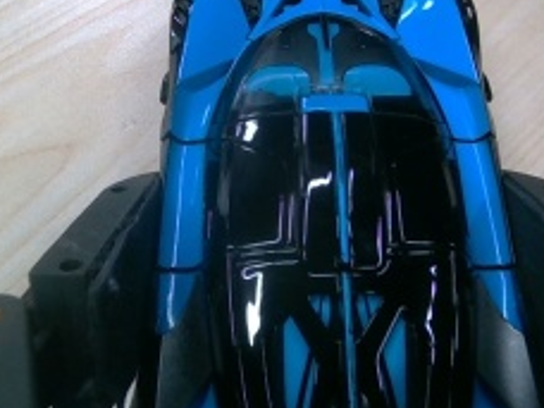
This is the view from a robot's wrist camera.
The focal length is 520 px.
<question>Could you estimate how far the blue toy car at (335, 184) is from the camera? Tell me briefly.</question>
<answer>Looks like 3.0 in.</answer>
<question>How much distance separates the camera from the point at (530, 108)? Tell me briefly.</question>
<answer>Looks like 5.0 in.</answer>
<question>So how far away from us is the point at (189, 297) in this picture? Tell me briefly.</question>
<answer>Maybe 3.1 in.</answer>
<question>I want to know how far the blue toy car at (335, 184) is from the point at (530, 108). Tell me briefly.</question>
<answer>~3.0 in</answer>
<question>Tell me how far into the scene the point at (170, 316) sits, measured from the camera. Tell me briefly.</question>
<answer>I'd say 3.0 in.</answer>
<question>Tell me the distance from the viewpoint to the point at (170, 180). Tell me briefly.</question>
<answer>Around 3.4 in.</answer>
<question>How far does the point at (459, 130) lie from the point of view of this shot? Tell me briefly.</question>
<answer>Somewhere near 3.4 in.</answer>
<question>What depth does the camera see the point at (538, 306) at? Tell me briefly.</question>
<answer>The point at (538, 306) sits about 3.1 in away.</answer>
